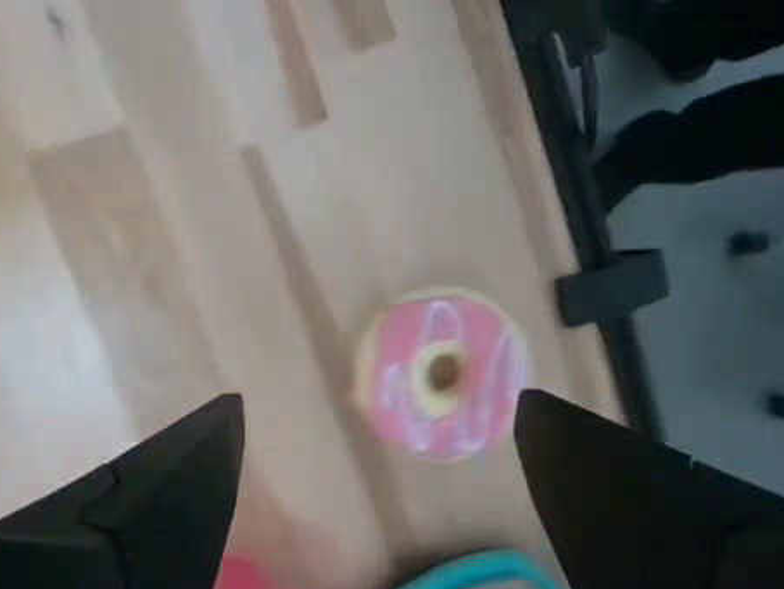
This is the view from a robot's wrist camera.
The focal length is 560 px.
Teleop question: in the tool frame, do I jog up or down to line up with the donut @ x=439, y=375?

Down

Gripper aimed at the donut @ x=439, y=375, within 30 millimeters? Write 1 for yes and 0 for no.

0

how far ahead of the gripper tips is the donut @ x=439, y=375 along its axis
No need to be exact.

Approximately 13 centimeters

